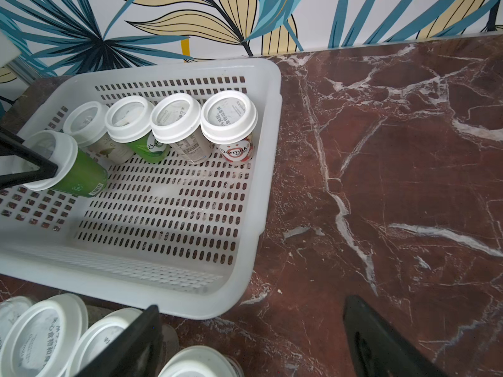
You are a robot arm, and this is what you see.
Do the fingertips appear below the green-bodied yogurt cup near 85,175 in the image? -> Yes
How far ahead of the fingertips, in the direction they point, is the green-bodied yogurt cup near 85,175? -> 7.6 in
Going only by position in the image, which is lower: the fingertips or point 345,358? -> Point 345,358
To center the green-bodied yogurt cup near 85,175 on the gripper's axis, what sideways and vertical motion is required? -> Left by 8.8 in; down by 1.1 in
